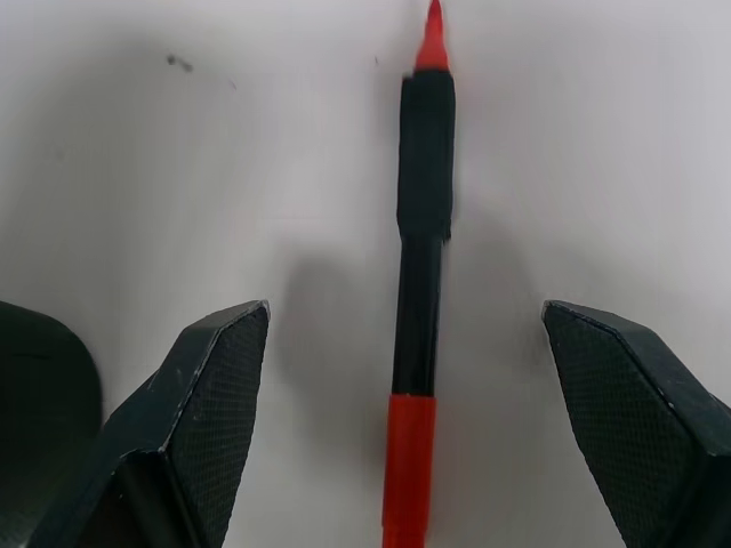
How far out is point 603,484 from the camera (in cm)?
7.7

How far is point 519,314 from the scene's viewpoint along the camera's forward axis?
0.344ft

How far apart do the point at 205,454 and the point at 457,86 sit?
0.337 feet

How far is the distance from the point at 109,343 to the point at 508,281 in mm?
104

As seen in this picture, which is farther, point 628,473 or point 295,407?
point 295,407

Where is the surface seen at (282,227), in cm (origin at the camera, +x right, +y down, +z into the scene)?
(-2.2, -1.3, 11.8)

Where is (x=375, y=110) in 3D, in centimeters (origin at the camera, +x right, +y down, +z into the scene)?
(0.2, -4.4, 11.9)

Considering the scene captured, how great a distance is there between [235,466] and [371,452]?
3.7cm

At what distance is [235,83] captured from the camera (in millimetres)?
129

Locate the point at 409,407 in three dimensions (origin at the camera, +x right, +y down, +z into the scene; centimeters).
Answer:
(1.0, 2.9, 10.0)

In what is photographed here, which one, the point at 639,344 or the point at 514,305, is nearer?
the point at 639,344

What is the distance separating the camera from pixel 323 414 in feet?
0.347

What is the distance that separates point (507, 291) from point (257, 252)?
63mm

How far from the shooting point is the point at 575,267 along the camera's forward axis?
105 millimetres

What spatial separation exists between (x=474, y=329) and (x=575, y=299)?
0.94 inches

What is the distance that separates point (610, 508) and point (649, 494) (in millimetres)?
13

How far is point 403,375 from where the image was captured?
102 millimetres

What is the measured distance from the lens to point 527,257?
0.107 m

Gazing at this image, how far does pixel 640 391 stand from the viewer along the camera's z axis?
2.59 inches

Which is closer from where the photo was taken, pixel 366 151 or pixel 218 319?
pixel 218 319

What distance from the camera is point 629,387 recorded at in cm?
6.8
